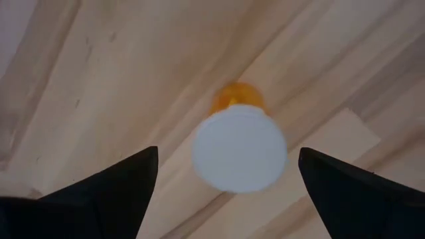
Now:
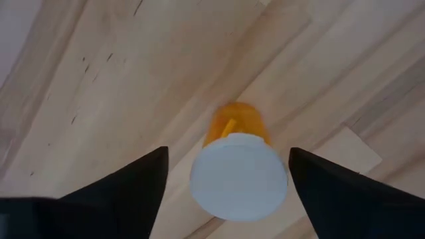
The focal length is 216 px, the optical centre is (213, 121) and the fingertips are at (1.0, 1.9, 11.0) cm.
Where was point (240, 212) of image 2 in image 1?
[240, 182]
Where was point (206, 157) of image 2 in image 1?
[209, 127]
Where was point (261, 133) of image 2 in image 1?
[261, 107]
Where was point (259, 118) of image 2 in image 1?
[259, 98]
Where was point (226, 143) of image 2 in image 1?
[228, 114]
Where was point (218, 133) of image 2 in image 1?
[220, 109]
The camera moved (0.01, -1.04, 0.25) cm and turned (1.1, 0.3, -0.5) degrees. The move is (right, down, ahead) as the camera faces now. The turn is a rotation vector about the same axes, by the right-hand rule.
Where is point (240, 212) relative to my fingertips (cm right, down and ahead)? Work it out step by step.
Match in image 1: (240, 182)
Lens distortion: small
Without the rotation = (240, 182) rotated by (-1.1, -0.3, 0.5) degrees = (238, 187)
Parallax in y = 187 - 212 = -25 px
Pixels from centre = 187 - 121 = 66 px
Depth = (focal length * move down - pixels from centre * move ahead) / parallax = (216 * (-1.04) - 66 * 0.25) / (-25) = (-224.64 - 16.5) / (-25) = -241.14 / (-25) = 9.6 cm
Right of the camera = (x - centre x) * depth / focal length = (240 - 213) * 9.6 / 216 = 1.2 cm
Down from the camera = (y - centre y) * depth / focal length = (212 - 121) * 9.6 / 216 = 4.0 cm
From the fingertips = (right, down, depth) - fingertips = (1.2, 4.0, 9.6) - (1.0, 1.9, 11.0) = (0.2, 2.1, -1.4) cm
Is that point where the fingertips would close? maybe
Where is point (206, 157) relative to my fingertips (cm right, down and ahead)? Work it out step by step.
Match in image 1: (209, 127)
Lens distortion: small
Without the rotation = (209, 127) rotated by (-1.1, -0.3, 0.5) degrees = (208, 131)
Parallax in y = 131 - 157 = -26 px
Pixels from centre = 131 - 121 = 10 px
Depth = (focal length * move down - pixels from centre * move ahead) / parallax = (216 * (-1.04) - 10 * 0.25) / (-26) = (-224.64 - 2.5) / (-26) = -227.14 / (-26) = 8.7 cm
Right of the camera = (x - centre x) * depth / focal length = (206 - 213) * 8.7 / 216 = -0.3 cm
Down from the camera = (y - centre y) * depth / focal length = (157 - 121) * 8.7 / 216 = 1.4 cm
From the fingertips = (right, down, depth) - fingertips = (-0.3, 1.4, 8.7) - (1.0, 1.9, 11.0) = (-1.3, -0.5, -2.3) cm
Is that point where the fingertips would close? maybe
